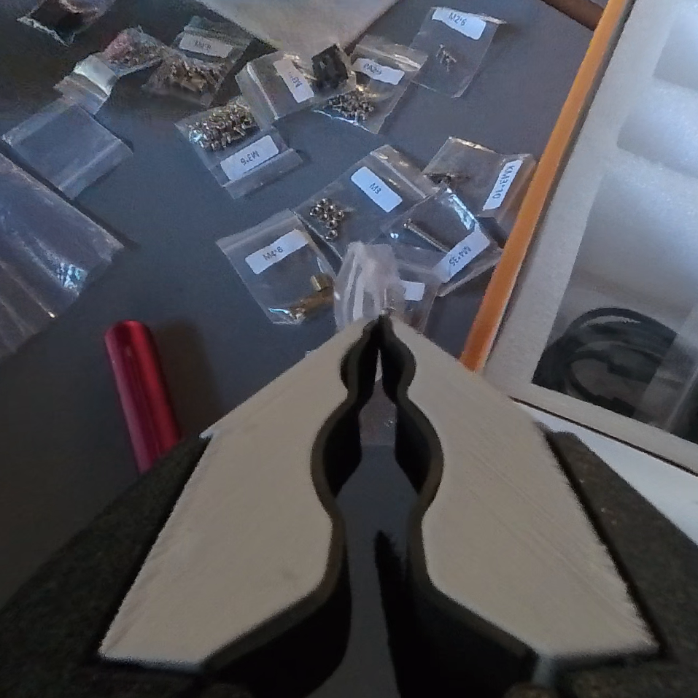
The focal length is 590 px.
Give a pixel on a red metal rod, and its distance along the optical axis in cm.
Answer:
(138, 395), 24.8 cm

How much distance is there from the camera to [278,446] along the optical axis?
0.09 metres

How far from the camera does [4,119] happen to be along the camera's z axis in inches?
13.12

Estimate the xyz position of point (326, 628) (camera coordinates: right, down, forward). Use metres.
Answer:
(-0.002, 0.035, 0.070)

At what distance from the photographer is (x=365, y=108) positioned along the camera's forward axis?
32.1 centimetres

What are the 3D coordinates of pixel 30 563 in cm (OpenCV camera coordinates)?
(-12.5, 8.7, 23.6)

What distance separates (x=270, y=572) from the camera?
0.07 m

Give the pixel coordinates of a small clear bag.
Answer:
(366,281)

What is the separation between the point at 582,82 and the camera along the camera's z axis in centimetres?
20.9

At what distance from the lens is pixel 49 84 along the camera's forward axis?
1.122 feet

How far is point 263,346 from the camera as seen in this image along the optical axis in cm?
26.9

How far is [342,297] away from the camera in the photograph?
6.44 inches
